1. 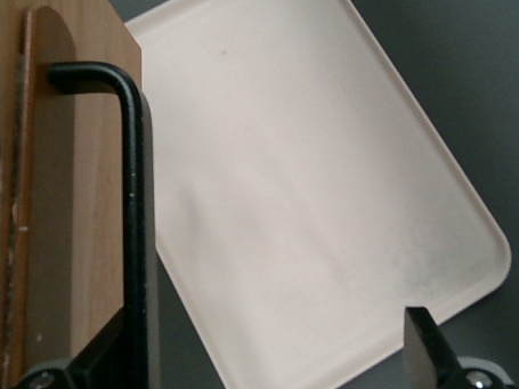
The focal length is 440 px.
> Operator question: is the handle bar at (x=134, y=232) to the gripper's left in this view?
Yes
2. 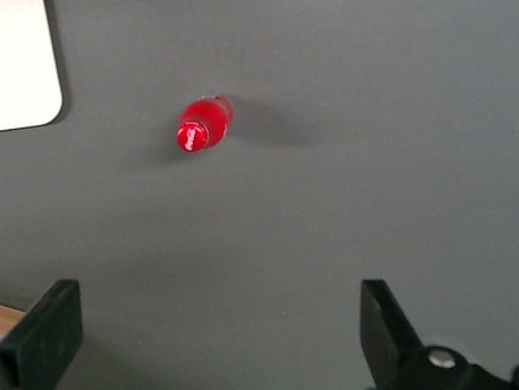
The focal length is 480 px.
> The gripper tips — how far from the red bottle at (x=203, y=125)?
32.0 cm
